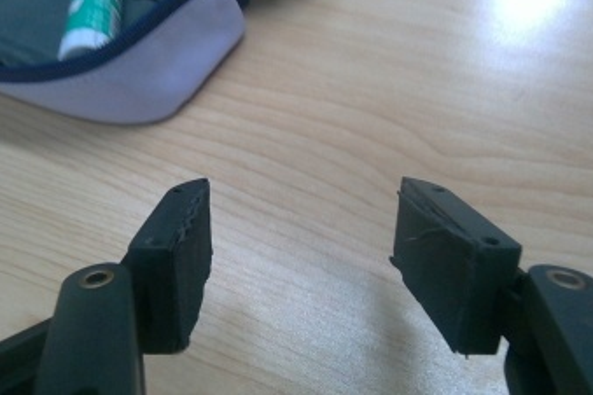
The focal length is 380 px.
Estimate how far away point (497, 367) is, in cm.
10.3
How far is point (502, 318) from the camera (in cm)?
6.8
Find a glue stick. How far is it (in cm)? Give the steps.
Location: (93, 18)
Edge pixels: (69, 13), (118, 24)
Span in pixels = √((118 − 69)² + (24 − 13)²) = 50 px
Actual span ≈ 2.3 cm
Depth = focal length × actual span / span in pixels = 380 × 2.3 / 50 = 17.5 cm
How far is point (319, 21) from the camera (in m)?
0.216
